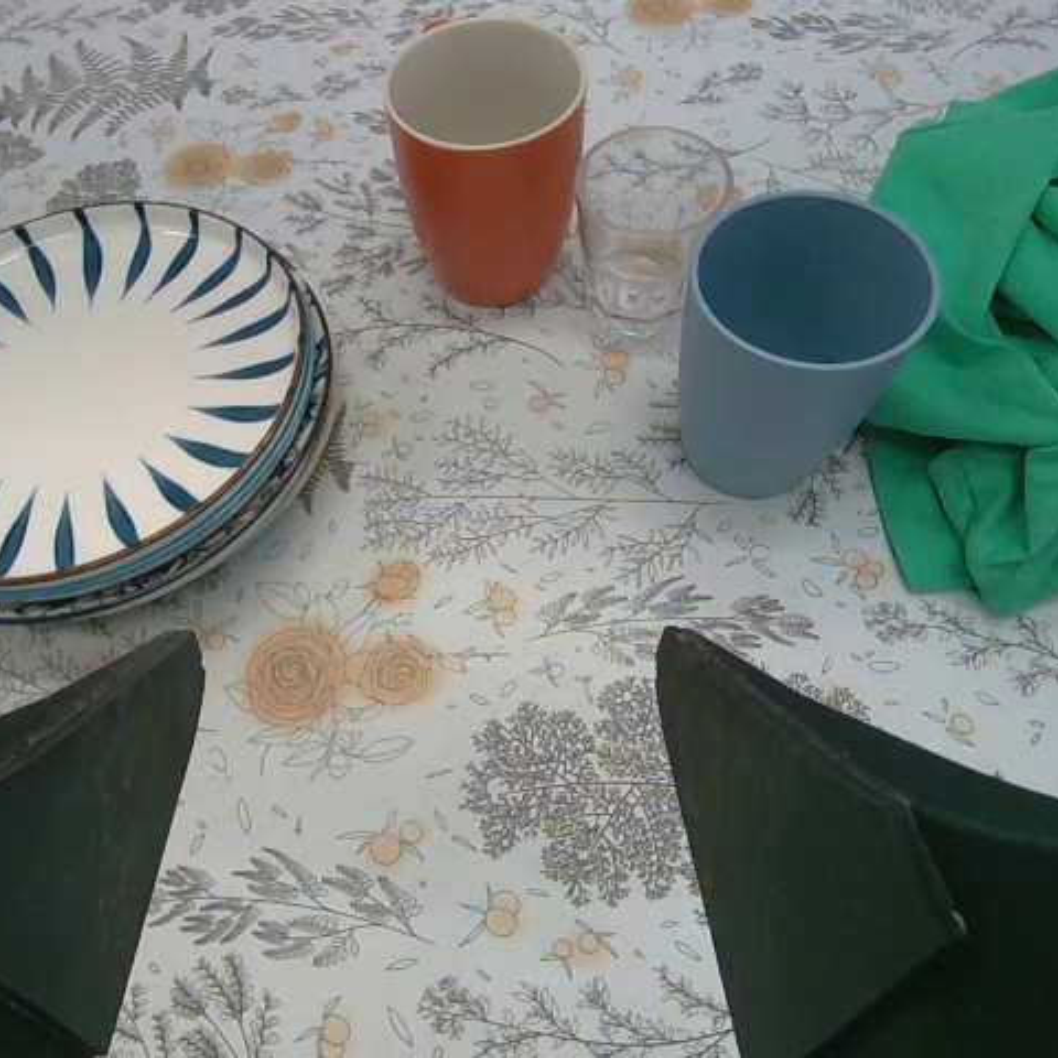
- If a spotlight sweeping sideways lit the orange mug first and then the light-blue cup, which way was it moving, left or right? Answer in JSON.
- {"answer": "right"}
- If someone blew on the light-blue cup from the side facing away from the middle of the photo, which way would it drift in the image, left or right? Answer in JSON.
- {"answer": "left"}
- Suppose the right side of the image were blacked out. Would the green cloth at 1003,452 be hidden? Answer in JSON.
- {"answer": "yes"}
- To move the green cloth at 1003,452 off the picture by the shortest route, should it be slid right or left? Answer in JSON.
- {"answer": "right"}
